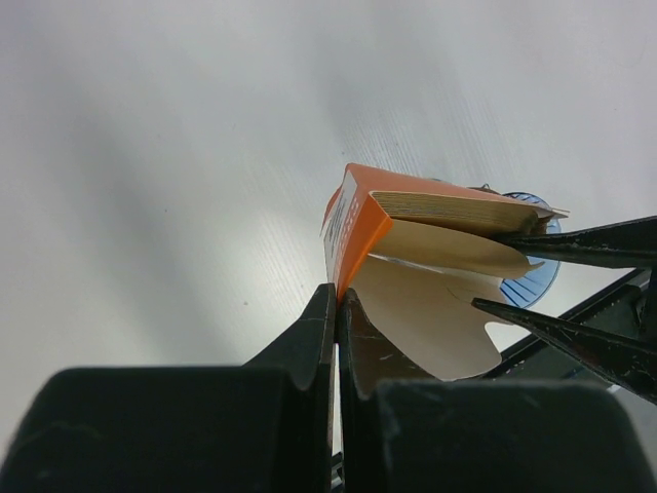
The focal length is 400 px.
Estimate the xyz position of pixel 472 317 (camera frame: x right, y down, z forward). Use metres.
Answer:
(0.073, 0.037, 0.209)

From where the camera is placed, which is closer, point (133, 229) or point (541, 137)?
point (133, 229)

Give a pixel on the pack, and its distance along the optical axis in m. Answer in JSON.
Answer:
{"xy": [349, 220], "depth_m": 0.141}

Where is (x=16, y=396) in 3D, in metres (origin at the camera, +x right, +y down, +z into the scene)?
(-0.303, 0.143, 0.380)

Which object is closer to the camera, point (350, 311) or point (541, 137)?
point (350, 311)

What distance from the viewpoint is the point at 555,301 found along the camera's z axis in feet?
1.725

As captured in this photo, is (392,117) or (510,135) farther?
(510,135)

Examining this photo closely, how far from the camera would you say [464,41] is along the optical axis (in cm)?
43.3

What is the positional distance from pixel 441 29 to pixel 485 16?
55 millimetres

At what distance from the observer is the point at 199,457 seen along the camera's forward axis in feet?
0.098

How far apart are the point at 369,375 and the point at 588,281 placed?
1.879 feet

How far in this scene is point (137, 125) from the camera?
367 millimetres

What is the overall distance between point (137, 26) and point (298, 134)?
170 mm

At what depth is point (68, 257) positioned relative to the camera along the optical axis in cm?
37.0

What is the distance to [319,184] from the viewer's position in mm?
419

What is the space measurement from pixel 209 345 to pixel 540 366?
0.427 meters

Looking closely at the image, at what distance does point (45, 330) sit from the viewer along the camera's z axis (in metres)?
0.376

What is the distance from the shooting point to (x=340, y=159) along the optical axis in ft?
1.379
